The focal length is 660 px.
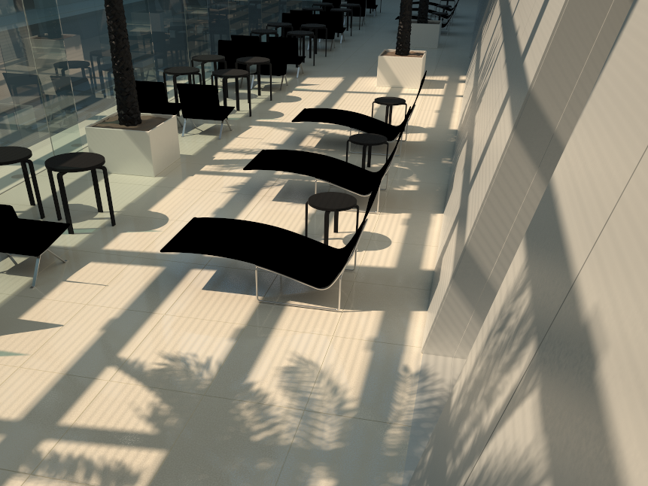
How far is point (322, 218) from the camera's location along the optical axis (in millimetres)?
8573

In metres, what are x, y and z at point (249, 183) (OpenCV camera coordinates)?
(-1.07, -0.82, 9.74)

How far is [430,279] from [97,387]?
3.61 meters

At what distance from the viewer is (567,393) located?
1.74 meters

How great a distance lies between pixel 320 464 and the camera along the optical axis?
435cm

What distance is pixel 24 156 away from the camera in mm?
8071

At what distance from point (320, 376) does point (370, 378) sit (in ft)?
1.35

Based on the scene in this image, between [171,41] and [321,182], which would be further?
[171,41]

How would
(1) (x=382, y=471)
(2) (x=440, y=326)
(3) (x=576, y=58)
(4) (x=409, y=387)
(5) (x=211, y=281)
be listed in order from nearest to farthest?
(1) (x=382, y=471), (3) (x=576, y=58), (4) (x=409, y=387), (2) (x=440, y=326), (5) (x=211, y=281)

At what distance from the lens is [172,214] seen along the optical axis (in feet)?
28.2

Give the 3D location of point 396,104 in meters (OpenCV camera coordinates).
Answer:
(1.25, -2.36, 12.19)

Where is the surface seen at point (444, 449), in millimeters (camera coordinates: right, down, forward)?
(593, 1000, 3101)

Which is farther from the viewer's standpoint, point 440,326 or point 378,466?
point 440,326

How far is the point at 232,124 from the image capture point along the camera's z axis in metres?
12.8

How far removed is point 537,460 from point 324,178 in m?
7.16

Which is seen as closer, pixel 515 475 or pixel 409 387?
pixel 515 475

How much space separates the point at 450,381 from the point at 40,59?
770 centimetres

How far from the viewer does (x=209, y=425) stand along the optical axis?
15.4 ft

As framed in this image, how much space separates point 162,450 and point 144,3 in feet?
31.6

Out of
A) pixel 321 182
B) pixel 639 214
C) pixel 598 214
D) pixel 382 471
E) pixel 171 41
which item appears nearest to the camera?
pixel 639 214

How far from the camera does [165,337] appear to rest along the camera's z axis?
5844 mm

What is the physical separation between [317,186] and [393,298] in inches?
134

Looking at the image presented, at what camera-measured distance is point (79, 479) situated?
13.6 feet
